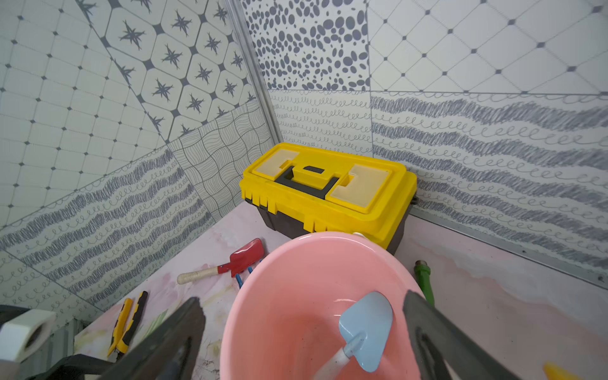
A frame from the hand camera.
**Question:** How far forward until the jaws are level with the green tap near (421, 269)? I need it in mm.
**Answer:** 224 mm or so.

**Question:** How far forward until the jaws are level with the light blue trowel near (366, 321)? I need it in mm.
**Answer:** 116 mm or so.

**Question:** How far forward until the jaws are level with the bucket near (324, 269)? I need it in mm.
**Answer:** 173 mm or so.

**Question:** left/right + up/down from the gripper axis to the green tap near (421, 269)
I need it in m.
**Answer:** The alignment correction needed for the green tap near (421, 269) in the tool frame is 0.218 m to the right and 0.215 m down.

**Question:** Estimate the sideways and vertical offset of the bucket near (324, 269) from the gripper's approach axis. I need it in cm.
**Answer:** The in-plane displacement from the gripper axis to the bucket near (324, 269) amounts to 3.3 cm to the right and 16.3 cm down.

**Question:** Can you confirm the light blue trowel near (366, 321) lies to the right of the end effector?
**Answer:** Yep

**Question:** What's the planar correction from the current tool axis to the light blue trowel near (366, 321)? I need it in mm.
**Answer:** The in-plane displacement from the gripper axis to the light blue trowel near (366, 321) amounts to 85 mm to the right and 189 mm down.

